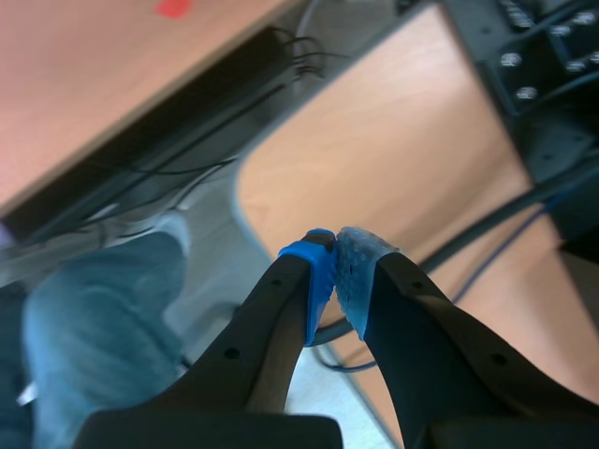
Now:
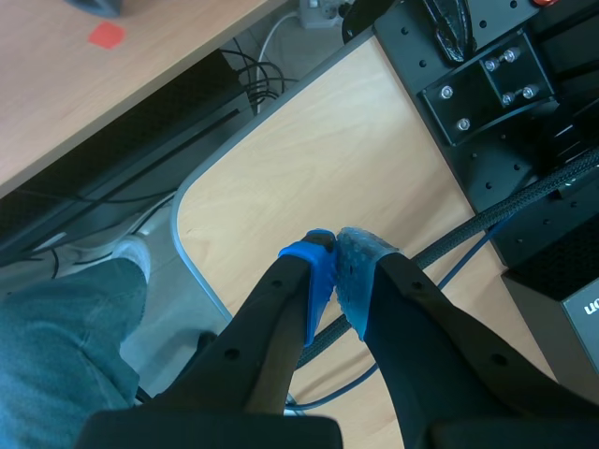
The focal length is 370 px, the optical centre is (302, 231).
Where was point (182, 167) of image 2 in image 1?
[226, 142]
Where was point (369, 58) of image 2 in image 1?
[432, 25]
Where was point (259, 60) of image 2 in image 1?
[299, 35]
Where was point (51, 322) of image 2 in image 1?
[105, 287]
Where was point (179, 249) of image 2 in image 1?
[239, 215]
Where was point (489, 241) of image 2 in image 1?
[547, 213]
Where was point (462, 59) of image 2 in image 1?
[529, 24]
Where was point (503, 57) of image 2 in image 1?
[573, 21]
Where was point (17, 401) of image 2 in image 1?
[79, 357]
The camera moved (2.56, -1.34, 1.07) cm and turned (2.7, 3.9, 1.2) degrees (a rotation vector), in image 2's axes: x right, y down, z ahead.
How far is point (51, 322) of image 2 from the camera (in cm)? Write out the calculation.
In image 1: (105, 287)
Lens distortion: small
With the camera's turn undone = (105, 287) rotated by (-2.7, -3.9, -1.2) degrees = (71, 312)
Shift in x = 71 - 51 = 20 px
Pixels from centre = 71 - 302 = -231 px
Depth = (focal length · move right - pixels from centre · move ahead) / shift = (370 · 2.56 - (-231) · 1.07) / 20 = (947.2 - (-247.17)) / 20 = 1194.37 / 20 = 59.7 cm
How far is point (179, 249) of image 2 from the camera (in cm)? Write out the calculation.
In image 1: (239, 215)
Lens distortion: small
With the camera's turn undone = (239, 215) rotated by (-2.7, -3.9, -1.2) degrees = (213, 234)
Shift in x = 213 - 179 = 34 px
Pixels from centre = 213 - 302 = -89 px
Depth = (focal length · move right - pixels from centre · move ahead) / shift = (370 · 2.56 - (-89) · 1.07) / 34 = (947.2 - (-95.23)) / 34 = 1042.43 / 34 = 30.7 cm
